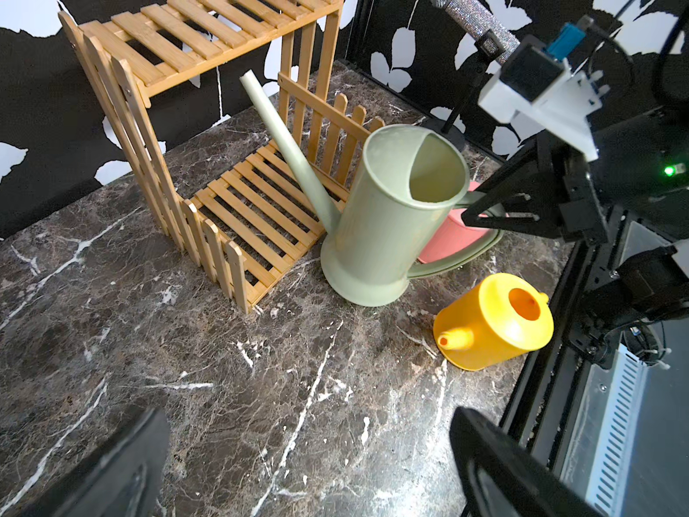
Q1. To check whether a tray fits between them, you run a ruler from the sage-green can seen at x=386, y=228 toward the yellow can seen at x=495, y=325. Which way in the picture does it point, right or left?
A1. Right.

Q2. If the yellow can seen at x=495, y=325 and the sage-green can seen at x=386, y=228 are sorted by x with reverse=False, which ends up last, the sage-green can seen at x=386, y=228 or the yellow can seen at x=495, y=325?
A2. The yellow can.

